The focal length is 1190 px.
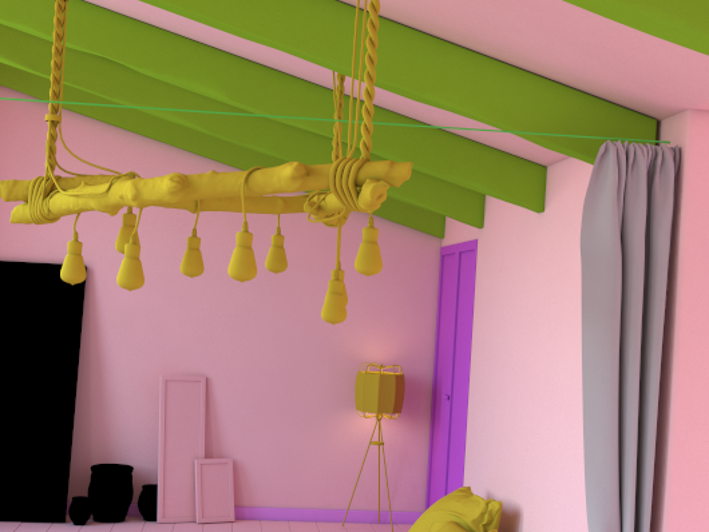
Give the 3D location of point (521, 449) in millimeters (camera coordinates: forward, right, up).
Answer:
(7490, 1063, -1174)

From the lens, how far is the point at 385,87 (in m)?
5.28

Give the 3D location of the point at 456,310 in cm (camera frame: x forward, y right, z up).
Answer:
(1004, 87, -38)

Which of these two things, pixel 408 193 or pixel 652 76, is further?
pixel 408 193

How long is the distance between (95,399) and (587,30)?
7277 mm

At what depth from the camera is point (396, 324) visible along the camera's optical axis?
10918 mm

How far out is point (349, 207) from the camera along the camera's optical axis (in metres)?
4.16

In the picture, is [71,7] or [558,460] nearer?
[558,460]

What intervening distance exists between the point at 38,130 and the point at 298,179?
7.09m

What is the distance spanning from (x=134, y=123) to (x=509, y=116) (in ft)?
19.6

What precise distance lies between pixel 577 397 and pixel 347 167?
2.79 metres

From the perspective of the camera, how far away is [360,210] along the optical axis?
414 centimetres

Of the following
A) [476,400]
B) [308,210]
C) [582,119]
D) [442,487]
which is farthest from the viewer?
[442,487]

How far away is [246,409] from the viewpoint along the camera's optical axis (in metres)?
10.8

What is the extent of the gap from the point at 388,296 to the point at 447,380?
1061 mm

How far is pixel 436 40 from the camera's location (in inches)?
205

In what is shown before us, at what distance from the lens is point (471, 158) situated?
23.8 ft

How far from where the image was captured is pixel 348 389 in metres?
10.9

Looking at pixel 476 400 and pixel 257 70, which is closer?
pixel 257 70

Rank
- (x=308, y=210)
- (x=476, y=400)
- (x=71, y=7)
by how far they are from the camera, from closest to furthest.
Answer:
1. (x=308, y=210)
2. (x=71, y=7)
3. (x=476, y=400)

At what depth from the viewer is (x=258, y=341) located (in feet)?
35.4

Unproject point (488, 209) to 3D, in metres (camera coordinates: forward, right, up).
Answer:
(8.96, 1.02, 0.43)

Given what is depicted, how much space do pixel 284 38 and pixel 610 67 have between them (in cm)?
140
